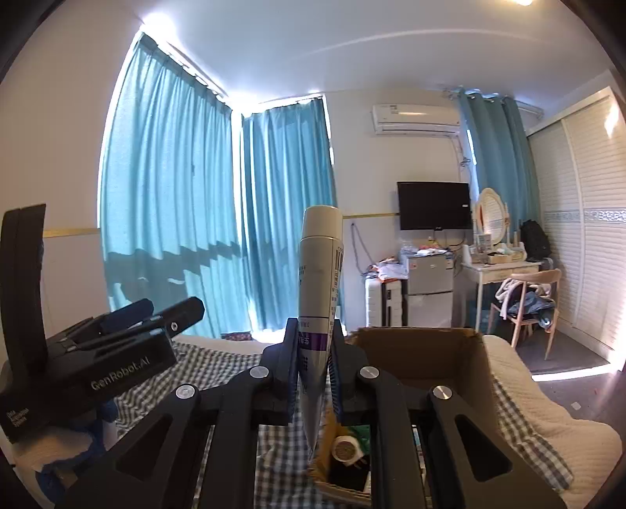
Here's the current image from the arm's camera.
Query: What distance separates the white squeeze tube at 319,270 from the round-lidded jar at 346,450?
(A) 29 cm
(B) 55 cm
Result: (A)
Query: depth of the white squeeze tube at 319,270
(A) 20 cm
(B) 9 cm
Result: (B)
Query: Please report the distance between the lens and the round-lidded jar at 346,450.
(A) 13 cm
(B) 24 cm
(C) 46 cm
(D) 88 cm
Result: (B)
Query: What's the range from the camera to pixel 232,203?
(A) 43 cm
(B) 125 cm
(C) 73 cm
(D) 213 cm
Result: (D)
Query: Along the viewing direction, how far away is pixel 377,65?
(A) 76 cm
(B) 39 cm
(C) 300 cm
(D) 151 cm
Result: (D)
Query: Using depth, how far is pixel 377,65 from the open cardboard box at 462,352?
(A) 447 cm
(B) 222 cm
Result: (B)
Query: I'd like the distance from the camera to pixel 504,284.
(A) 195 cm
(B) 67 cm
(C) 95 cm
(D) 137 cm
Result: (D)
